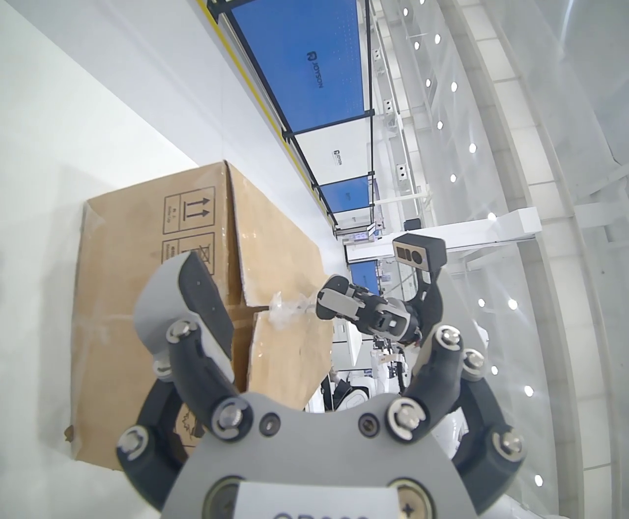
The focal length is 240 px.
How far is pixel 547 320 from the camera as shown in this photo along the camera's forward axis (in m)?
4.288

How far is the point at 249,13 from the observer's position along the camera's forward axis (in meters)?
1.629

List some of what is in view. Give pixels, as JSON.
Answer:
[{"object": "clear tape", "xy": [287, 308]}]

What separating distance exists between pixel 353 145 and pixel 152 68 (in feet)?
8.395

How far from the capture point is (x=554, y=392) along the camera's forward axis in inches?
163.33

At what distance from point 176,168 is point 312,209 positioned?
3.652 metres

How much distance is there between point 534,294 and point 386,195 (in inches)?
155.75

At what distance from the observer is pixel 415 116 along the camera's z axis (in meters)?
6.710

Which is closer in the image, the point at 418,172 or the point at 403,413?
the point at 403,413

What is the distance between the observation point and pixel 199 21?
4.613 feet

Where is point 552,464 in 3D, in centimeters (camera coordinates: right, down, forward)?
(455.6, 406.2, 398.4)

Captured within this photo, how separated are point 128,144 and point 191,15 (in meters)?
1.810

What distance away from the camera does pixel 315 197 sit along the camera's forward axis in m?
4.153

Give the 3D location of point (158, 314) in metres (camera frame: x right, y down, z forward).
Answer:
(-0.054, 0.019, 0.076)

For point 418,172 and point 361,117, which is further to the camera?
point 418,172

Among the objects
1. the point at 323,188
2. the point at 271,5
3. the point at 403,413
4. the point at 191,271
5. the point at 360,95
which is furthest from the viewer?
the point at 323,188

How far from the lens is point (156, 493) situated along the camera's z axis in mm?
54

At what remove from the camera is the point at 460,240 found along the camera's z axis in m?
5.050
